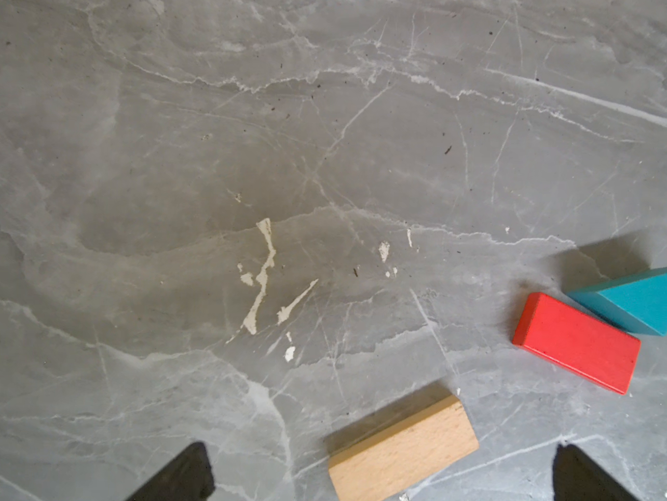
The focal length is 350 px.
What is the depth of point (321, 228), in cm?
19.9
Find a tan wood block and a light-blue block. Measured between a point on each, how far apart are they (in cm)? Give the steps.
Tan wood block: pixel (427, 441), depth ~ 17.4 cm
Light-blue block: pixel (638, 300), depth ~ 17.3 cm
Offset across the image ~ 12.4 cm
Depth offset = 17.4 - 17.3 = 0.1 cm
Total distance = sqrt(offset across the image**2 + depth offset**2) = sqrt(12.4**2 + 0.1**2) = 12.4 cm
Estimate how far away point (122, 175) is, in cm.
19.6
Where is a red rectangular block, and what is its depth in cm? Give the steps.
Pixel: (558, 333)
Edges: (522, 315), (634, 369)
Size in the image = sqrt((634 - 522)**2 + (369 - 315)**2) = 124 px
True size ~ 6.2 cm
Depth = focal length * true size / size in the image = 350 * 6.2 / 124 = 17.5 cm
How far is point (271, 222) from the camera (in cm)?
19.8
